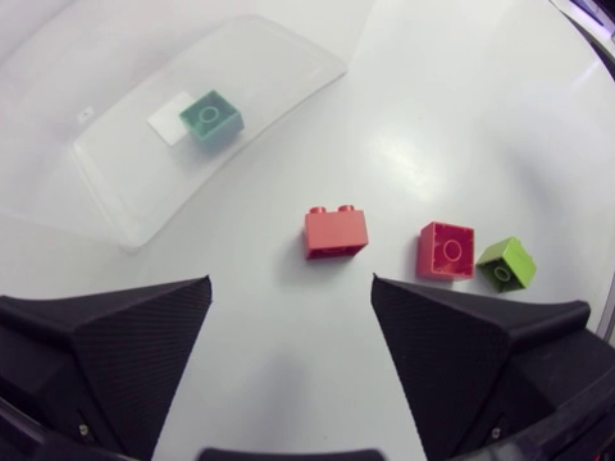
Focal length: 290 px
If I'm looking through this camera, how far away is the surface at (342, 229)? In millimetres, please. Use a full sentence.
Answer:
The surface at (342, 229) lies at roughly 149 millimetres from the camera.
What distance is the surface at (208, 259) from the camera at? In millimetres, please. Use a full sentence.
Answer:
The camera is separated from the surface at (208, 259) by 172 millimetres.
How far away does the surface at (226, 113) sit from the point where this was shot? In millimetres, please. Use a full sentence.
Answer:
The depth of the surface at (226, 113) is 171 millimetres.
